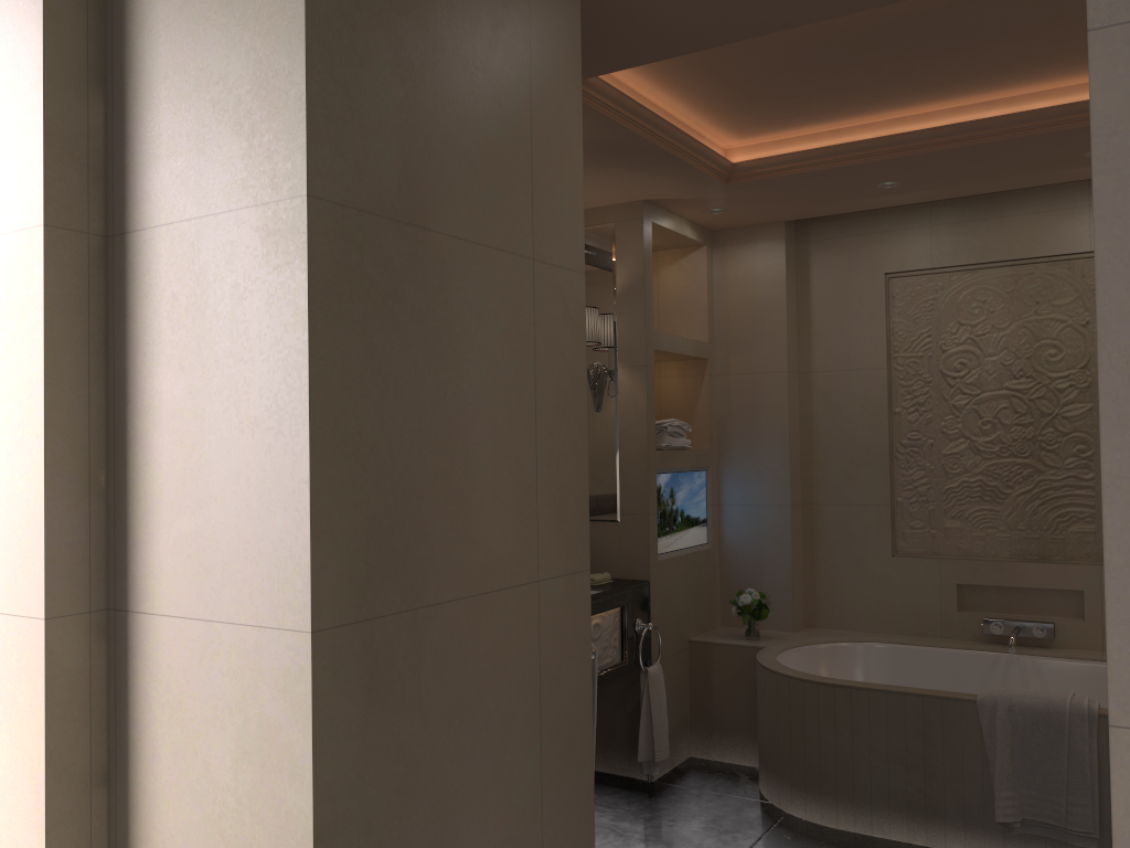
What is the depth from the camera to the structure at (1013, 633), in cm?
416.1
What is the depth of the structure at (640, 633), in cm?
405.1
